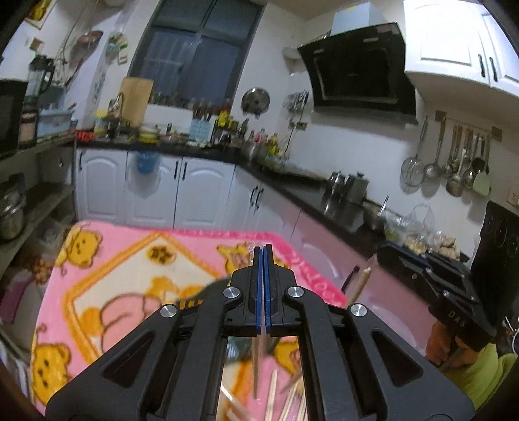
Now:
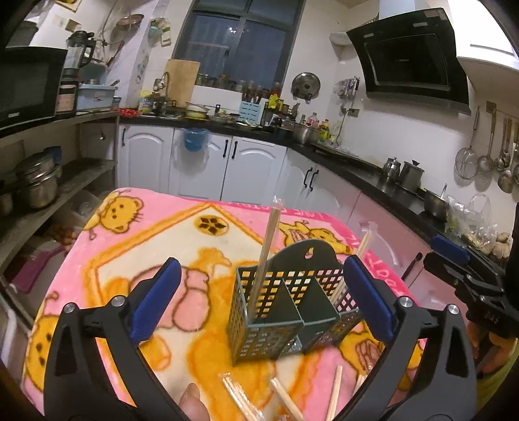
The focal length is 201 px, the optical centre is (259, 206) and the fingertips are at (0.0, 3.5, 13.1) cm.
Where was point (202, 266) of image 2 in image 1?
[155, 293]
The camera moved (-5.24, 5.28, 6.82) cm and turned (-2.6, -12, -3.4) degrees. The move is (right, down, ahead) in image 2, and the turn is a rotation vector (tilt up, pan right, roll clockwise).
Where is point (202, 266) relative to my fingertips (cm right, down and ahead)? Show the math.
Same point in image 1: (155, 293)
Lens distortion: too large to triangulate
Depth: about 35.8 cm
Right of the camera: about -10.9 cm
Down from the camera: about 11.4 cm
Offset = (right, down, depth) - fingertips = (-10.9, 11.4, 35.8) - (0.0, 3.5, 13.1) = (-10.9, 7.9, 22.7) cm
Between the fingers? no
